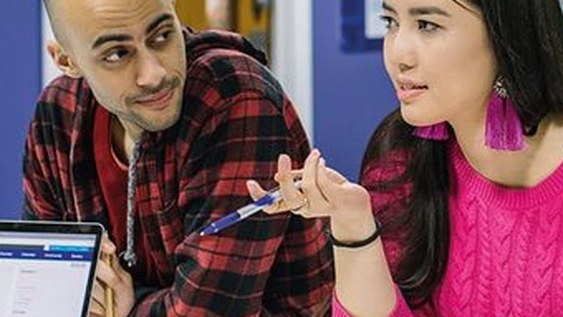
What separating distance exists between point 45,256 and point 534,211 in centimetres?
76

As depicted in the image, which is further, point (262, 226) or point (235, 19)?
point (235, 19)

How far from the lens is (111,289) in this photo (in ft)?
8.74

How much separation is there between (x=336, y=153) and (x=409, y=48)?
3716mm

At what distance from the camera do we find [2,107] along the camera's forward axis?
516 centimetres

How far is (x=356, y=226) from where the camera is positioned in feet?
8.09

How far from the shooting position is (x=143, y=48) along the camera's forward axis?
2756 millimetres

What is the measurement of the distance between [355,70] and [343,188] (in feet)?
12.4

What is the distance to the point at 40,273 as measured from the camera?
2.49 m

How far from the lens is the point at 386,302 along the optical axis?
2511mm

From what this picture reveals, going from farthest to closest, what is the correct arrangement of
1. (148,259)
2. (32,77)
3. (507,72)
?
1. (32,77)
2. (148,259)
3. (507,72)

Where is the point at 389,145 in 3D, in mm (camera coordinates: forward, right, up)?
(2675, 182, 22)

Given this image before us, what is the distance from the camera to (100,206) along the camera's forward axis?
2945 millimetres

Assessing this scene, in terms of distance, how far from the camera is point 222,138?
2797 mm

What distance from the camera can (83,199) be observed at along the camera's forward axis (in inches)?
116

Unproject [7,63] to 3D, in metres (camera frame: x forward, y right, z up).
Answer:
(5.17, -0.88, 0.30)

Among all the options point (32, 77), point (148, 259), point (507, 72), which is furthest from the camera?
point (32, 77)

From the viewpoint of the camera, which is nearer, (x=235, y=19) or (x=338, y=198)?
(x=338, y=198)

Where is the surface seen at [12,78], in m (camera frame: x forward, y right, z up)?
(5.18, -0.87, 0.26)

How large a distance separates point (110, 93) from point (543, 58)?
0.79m

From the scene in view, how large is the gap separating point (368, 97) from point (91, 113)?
130 inches

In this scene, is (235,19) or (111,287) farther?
(235,19)

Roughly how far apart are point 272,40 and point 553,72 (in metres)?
3.62
